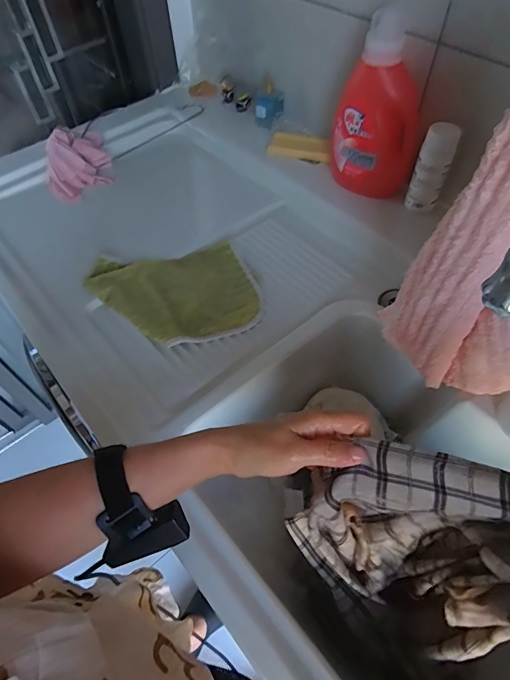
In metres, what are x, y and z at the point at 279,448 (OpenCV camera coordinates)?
(0.018, 0.083, 0.310)

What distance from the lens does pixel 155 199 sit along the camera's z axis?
0.93 meters

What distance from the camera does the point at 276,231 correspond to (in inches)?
28.59

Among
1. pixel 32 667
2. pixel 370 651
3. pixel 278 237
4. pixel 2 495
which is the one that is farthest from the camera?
pixel 278 237

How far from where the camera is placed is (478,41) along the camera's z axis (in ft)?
1.74

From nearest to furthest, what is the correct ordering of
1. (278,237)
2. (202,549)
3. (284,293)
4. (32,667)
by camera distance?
(32,667), (202,549), (284,293), (278,237)

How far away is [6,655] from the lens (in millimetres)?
210

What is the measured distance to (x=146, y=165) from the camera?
0.86 meters

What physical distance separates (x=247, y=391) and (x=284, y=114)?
58.3 centimetres

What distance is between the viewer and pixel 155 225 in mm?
966

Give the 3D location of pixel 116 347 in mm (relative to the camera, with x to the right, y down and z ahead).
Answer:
(-205, 11, 602)

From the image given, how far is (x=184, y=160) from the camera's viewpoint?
0.89 metres

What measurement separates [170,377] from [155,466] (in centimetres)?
24.2

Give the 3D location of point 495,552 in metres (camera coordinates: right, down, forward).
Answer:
(0.166, 0.146, 0.281)

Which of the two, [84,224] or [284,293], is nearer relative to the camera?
[284,293]

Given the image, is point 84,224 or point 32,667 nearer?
point 32,667

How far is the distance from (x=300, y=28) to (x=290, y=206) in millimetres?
298

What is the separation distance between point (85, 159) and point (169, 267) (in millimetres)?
338

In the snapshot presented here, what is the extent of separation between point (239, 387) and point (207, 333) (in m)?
0.10

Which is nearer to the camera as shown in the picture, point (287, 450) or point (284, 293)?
point (287, 450)

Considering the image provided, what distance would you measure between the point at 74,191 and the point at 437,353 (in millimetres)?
700

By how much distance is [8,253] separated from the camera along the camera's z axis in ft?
2.77

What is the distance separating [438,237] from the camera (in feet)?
1.36
